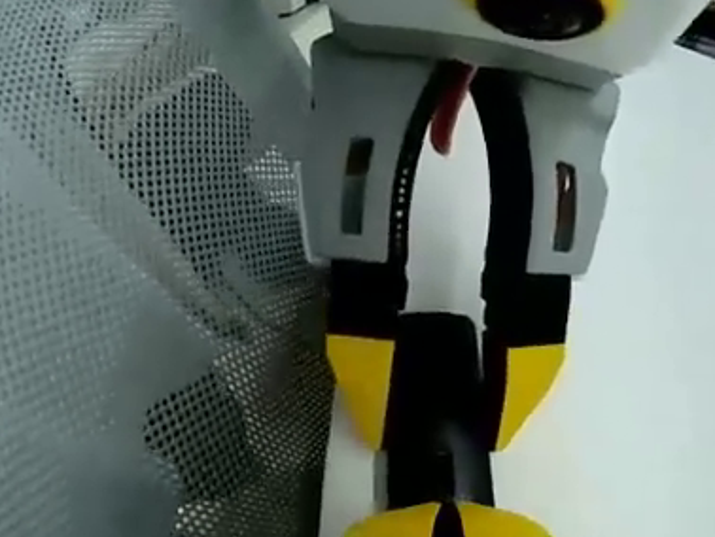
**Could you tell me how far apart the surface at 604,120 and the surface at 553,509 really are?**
As the crow flies, the surface at 604,120 to the surface at 553,509 is 13.9 cm.

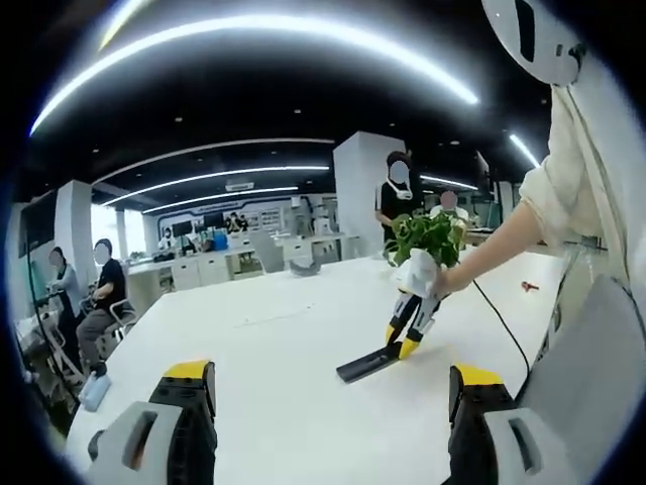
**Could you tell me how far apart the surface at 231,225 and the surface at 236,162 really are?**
As the crow flies, the surface at 231,225 to the surface at 236,162 is 140.7 cm.

